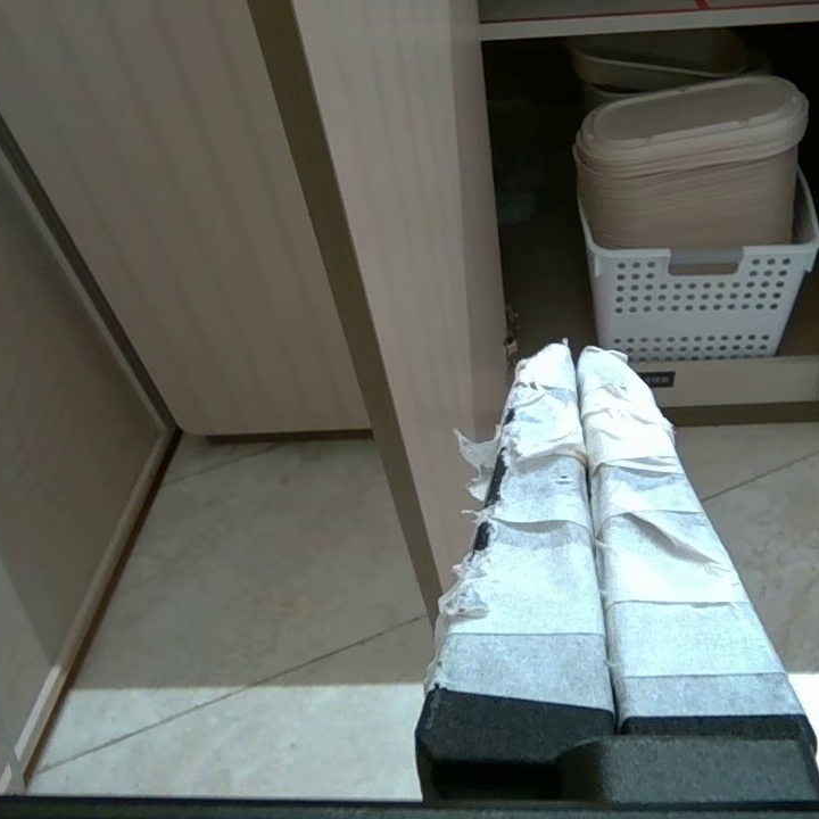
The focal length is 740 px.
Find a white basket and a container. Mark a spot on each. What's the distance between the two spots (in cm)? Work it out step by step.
White basket: at (676, 316), depth ≈ 87.3 cm
Container: at (686, 149), depth ≈ 74.0 cm
Gap across the image ≈ 15.1 cm
Depth gap = 87.3 - 74.0 = 13.3 cm
Distance = sqrt(gap across the image^2 + depth gap^2) = sqrt(15.1^2 + 13.3^2) = 20.1 cm
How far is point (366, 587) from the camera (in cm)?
82.9
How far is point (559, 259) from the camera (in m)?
1.120
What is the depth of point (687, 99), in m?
0.791
